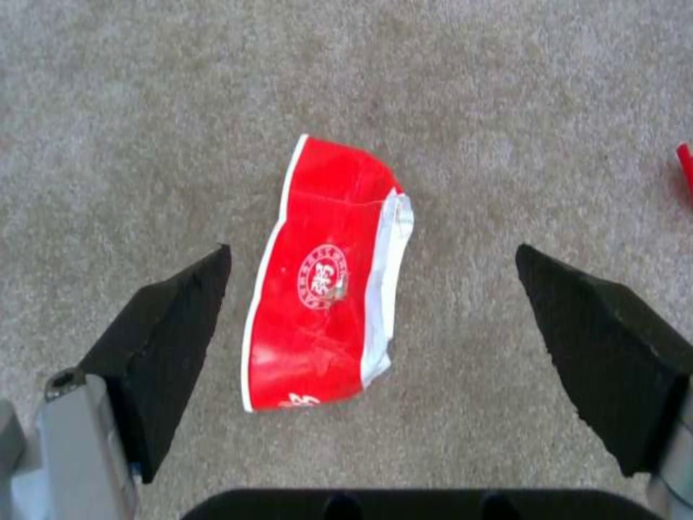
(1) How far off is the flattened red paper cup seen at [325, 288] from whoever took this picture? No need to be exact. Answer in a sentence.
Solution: The depth is 242 millimeters.
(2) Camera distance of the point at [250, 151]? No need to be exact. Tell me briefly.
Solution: Maybe 301 millimeters.
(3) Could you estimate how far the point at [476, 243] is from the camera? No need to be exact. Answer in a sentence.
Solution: The depth is 291 millimeters.
